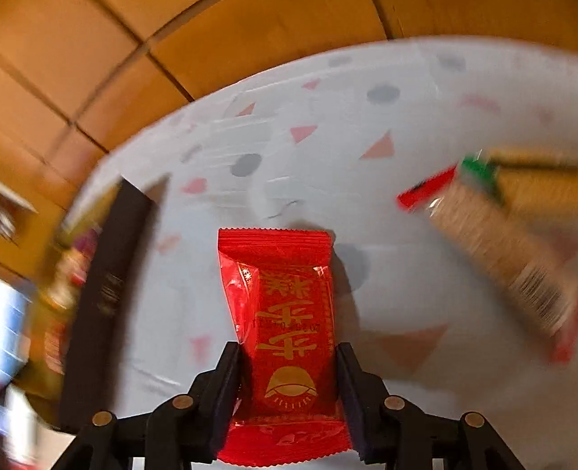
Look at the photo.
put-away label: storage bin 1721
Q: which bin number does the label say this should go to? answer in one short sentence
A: it should go to storage bin 1721.
Q: Does the tray at 109,305 fall at a range of less than 0.11 m from the camera? (yes/no)
A: No.
Q: Is the red snack packet at 285,323 nearer than 0.3 m to the camera or not? (yes/no)
A: Yes.
Q: Depth estimate for the point at 209,259, please. (Unit: meters)
A: 0.197 m.
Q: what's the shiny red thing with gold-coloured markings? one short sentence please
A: it's a small sealed packet with a shiny red wrapper.
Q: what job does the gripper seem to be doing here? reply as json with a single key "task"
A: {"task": "picking up a packet"}
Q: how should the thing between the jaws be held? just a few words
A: gently, without crushing it
